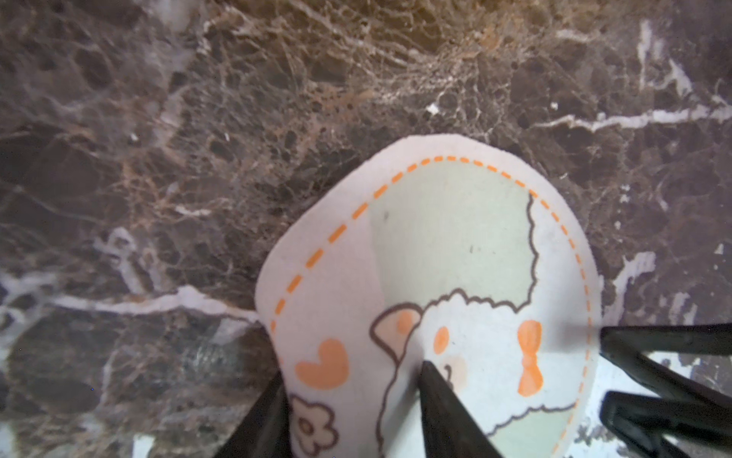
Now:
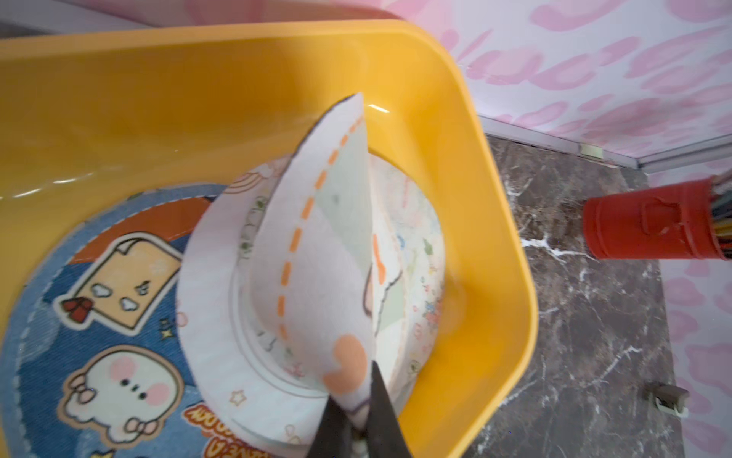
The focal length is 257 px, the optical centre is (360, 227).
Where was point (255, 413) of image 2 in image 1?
out of view
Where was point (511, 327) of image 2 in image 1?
out of view
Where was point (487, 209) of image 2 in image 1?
out of view
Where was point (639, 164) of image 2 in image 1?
out of view
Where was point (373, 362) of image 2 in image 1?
moved
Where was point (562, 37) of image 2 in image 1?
out of view
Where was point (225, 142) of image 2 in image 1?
out of view
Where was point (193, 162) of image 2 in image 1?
out of view
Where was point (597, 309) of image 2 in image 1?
out of view
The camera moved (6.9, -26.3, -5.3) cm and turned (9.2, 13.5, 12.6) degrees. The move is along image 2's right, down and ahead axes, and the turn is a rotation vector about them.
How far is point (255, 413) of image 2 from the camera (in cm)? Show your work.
Match in image 1: out of view, so can't triangulate
Depth by eye ≈ 15.2 cm
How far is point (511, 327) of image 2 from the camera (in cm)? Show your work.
Match in image 1: out of view, so can't triangulate
Depth by eye ≈ 20.6 cm
